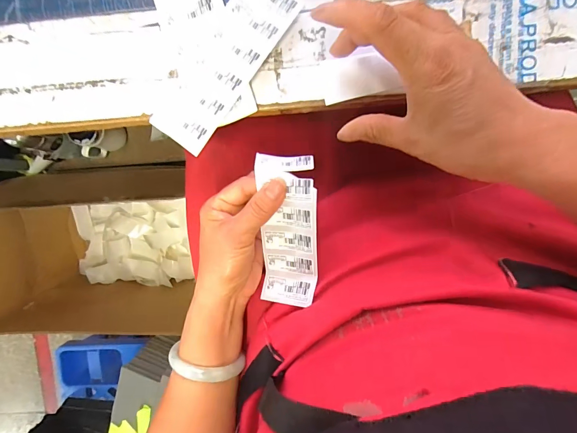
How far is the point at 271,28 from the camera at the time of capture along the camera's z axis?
10.69 inches

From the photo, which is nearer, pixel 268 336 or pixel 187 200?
pixel 268 336

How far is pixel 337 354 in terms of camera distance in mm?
244

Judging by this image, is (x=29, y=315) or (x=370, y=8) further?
(x=29, y=315)

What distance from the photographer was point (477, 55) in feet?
0.641

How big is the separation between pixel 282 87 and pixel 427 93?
136mm

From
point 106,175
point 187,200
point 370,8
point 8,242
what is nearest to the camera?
point 370,8

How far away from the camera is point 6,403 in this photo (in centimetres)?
121.6

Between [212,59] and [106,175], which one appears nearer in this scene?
[212,59]

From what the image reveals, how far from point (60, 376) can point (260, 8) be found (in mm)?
1183

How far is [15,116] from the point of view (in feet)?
0.989

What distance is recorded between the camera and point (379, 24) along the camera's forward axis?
0.183 metres

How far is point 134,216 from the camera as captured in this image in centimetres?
102.5

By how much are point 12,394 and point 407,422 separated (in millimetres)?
1594

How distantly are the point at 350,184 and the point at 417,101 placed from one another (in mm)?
167

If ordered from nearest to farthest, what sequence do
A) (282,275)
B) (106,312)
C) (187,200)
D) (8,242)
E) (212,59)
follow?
(212,59)
(282,275)
(187,200)
(8,242)
(106,312)

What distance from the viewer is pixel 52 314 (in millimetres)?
883

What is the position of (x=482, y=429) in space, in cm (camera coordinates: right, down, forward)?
(8.6, 9.5, 14.6)

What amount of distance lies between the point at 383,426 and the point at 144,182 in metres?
1.264

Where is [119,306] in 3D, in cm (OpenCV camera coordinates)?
(-53.4, 28.3, 103.0)

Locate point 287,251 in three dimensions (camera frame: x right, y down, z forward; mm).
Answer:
(-1, 32, 298)

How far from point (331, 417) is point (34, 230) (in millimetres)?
996

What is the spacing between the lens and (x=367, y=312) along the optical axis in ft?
0.818
